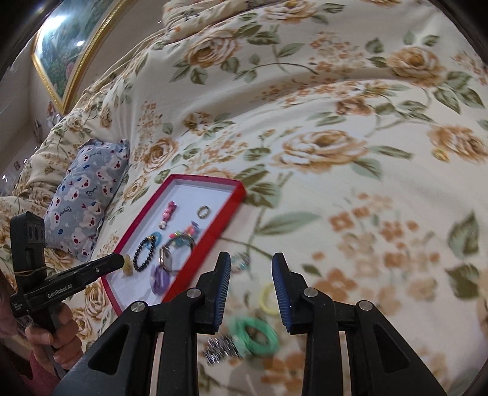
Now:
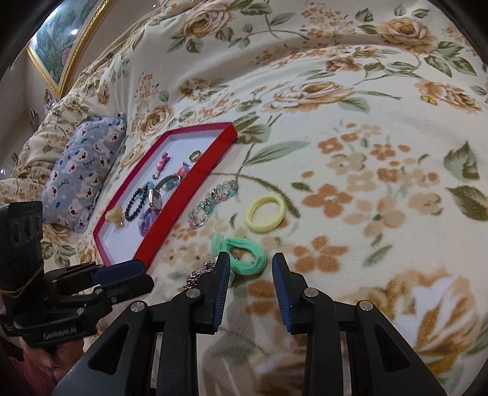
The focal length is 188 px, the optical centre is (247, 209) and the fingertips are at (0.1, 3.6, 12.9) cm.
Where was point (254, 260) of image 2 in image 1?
[268, 341]
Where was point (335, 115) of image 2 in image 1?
[347, 181]
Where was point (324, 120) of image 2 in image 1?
[337, 187]
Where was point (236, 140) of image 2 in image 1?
[245, 199]
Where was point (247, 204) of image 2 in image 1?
[260, 284]
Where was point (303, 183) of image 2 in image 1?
[313, 265]
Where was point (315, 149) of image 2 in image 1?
[326, 225]
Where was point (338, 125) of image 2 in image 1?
[350, 195]
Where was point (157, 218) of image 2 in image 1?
[170, 284]
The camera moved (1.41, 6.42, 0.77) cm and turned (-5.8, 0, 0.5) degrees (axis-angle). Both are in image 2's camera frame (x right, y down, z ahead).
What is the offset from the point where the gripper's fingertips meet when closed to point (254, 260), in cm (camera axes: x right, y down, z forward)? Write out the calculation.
Same point in image 1: (268, 341)
Lens distortion: too large to triangulate
Depth ≈ 14.3 cm
Right of the camera = (x - centre x) × depth / focal length = (254 - 247) × 14.3 / 188 = 0.5 cm
Down from the camera = (y - centre y) × depth / focal length = (260 - 209) × 14.3 / 188 = 3.9 cm
From the fingertips = (right, down, depth) - fingertips = (0.5, 3.9, 14.3) - (0.1, 3.6, 12.9) = (0.4, 0.3, 1.4) cm
Between the fingers? maybe
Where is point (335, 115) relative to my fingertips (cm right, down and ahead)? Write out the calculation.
Same point in image 1: (347, 181)
Lens distortion: too large to triangulate
Depth ≈ 20.4 cm
Right of the camera ≈ 11.4 cm
Down from the camera ≈ -12.2 cm
From the fingertips = (right, down, depth) - fingertips = (11.4, -12.2, 20.4) - (0.1, 3.6, 12.9) = (11.3, -15.8, 7.5) cm
Between the fingers? no
